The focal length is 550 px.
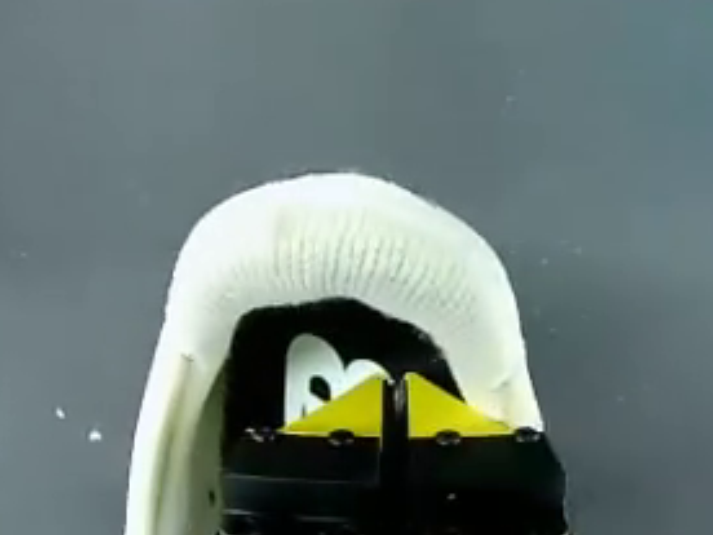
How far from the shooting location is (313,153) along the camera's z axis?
0.615 feet

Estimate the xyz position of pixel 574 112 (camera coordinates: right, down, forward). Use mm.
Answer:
(86, -60, 197)

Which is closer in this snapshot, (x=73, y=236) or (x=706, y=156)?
(x=73, y=236)

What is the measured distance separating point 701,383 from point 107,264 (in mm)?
220

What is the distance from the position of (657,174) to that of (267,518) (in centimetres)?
19.2

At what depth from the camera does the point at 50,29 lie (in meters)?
0.193

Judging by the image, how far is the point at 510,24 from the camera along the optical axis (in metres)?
0.205

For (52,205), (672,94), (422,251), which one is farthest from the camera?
(672,94)

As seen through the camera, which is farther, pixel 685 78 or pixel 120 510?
pixel 685 78

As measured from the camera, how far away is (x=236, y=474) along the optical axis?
0.081 meters

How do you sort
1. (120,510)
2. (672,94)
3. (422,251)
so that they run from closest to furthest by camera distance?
(422,251)
(120,510)
(672,94)

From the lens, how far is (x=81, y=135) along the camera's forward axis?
184 mm

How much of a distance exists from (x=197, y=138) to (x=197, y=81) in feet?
0.079

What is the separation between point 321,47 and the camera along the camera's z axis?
197 mm

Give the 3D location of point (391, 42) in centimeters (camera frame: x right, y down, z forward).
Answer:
(1.3, -8.7, 19.9)

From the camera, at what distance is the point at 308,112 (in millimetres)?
191

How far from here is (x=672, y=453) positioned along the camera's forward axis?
170 mm

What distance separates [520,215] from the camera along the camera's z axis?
186 millimetres

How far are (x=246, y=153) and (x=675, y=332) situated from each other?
171 mm

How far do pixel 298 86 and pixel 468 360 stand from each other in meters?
0.121

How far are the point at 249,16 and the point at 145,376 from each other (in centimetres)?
14.0

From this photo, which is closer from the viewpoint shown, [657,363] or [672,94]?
[657,363]

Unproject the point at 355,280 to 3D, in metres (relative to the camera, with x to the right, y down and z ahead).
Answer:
(0.000, 0.003, 0.118)
